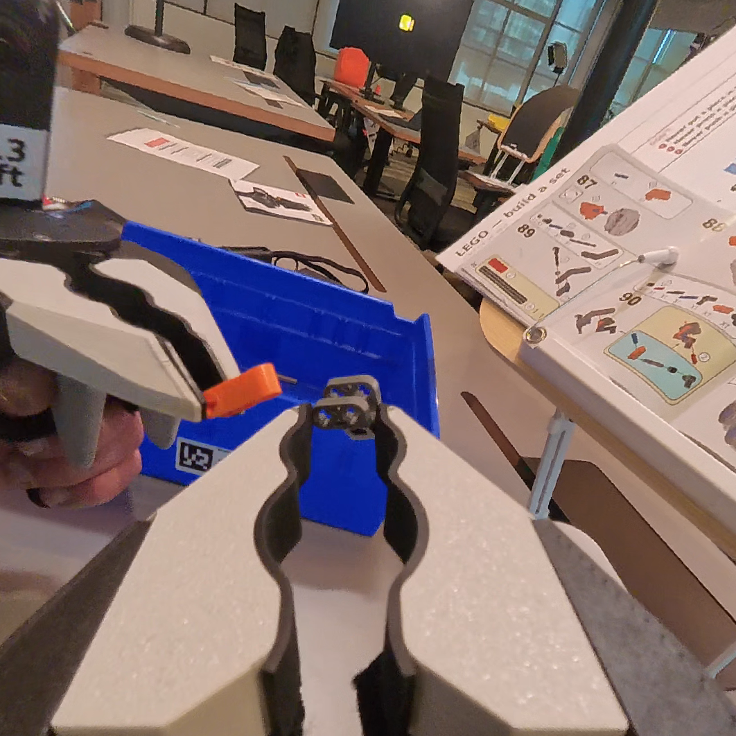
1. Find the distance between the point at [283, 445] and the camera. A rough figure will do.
Close to 11 cm.
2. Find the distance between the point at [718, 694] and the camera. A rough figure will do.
Close to 6 cm.
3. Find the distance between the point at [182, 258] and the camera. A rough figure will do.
Close to 51 cm.
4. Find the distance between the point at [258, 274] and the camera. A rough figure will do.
Close to 52 cm.
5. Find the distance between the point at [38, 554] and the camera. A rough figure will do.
Close to 30 cm.
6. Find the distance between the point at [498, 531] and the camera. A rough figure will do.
Close to 9 cm.
